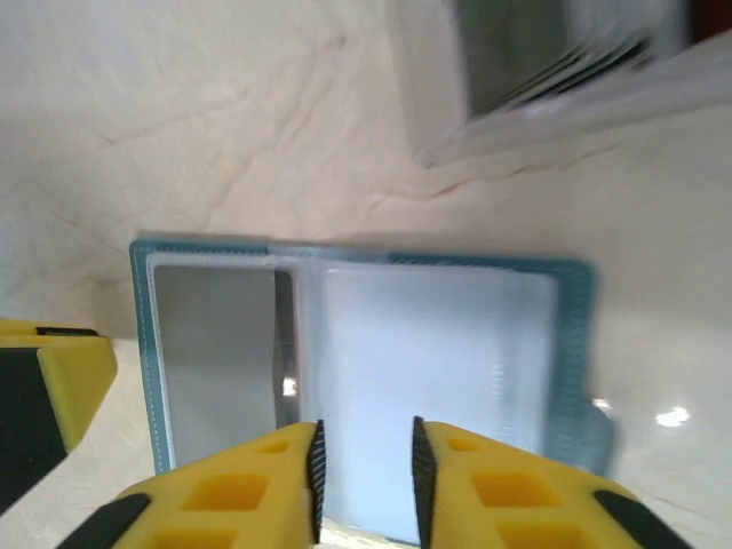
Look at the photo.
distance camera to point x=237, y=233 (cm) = 15.9
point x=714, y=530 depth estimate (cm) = 13.0
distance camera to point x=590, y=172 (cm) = 12.0
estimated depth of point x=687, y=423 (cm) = 12.6
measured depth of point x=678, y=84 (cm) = 11.0
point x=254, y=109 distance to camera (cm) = 14.7
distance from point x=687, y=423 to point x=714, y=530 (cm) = 3.4
